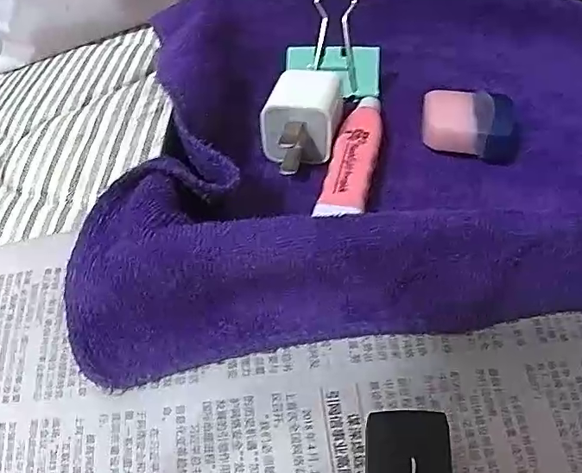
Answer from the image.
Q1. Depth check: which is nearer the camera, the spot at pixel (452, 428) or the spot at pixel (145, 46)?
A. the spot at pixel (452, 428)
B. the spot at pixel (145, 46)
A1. A

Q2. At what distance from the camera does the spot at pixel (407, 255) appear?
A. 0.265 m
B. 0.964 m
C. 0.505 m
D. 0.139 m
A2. D

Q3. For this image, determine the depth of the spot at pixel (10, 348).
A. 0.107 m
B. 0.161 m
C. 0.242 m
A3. B

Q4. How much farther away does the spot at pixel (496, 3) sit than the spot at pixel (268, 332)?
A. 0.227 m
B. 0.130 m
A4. B

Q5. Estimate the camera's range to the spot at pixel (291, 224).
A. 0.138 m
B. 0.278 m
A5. A

